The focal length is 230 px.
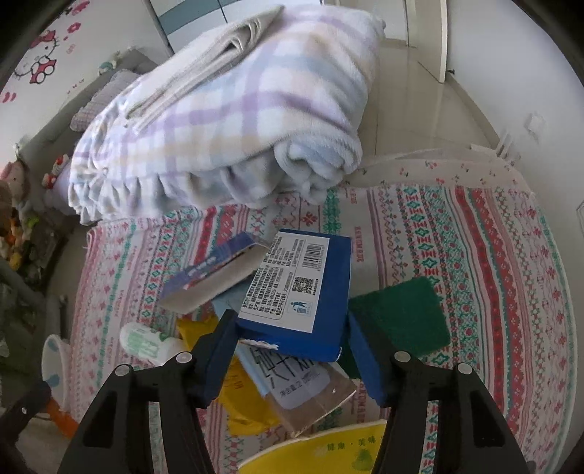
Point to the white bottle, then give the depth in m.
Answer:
(149, 345), 0.170 m

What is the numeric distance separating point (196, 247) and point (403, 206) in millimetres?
240

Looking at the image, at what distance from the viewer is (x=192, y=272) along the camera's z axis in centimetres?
16.4

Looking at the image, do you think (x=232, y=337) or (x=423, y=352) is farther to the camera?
(x=423, y=352)

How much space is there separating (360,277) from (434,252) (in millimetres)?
80

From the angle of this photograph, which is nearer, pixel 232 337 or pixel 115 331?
pixel 232 337

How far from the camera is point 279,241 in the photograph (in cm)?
15.7

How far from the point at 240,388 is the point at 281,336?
2.84 inches

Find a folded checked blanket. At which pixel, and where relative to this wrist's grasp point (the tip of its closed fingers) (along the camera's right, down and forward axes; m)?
(225, 109), offset (-0.055, -0.154, 0.017)

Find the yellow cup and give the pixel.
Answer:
(329, 452)

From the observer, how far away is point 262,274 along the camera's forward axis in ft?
0.452

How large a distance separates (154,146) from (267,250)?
18.1 cm

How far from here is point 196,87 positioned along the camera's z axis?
15.0cm

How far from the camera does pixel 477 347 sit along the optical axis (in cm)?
13.6

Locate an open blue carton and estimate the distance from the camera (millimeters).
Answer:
[215,277], 157 millimeters

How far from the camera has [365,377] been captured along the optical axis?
0.261 ft

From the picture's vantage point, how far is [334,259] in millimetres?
144

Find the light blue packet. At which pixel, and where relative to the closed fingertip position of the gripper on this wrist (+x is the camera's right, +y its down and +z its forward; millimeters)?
(292,379), offset (-2, 33, -14)

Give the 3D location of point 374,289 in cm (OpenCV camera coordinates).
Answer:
(7.0, 2.8, 18.6)

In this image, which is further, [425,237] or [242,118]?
[425,237]

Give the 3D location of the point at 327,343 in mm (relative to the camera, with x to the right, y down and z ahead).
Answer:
(17, 43, 104)

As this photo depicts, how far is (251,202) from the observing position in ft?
0.744

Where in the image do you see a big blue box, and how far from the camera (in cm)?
[311, 291], 12.7 cm
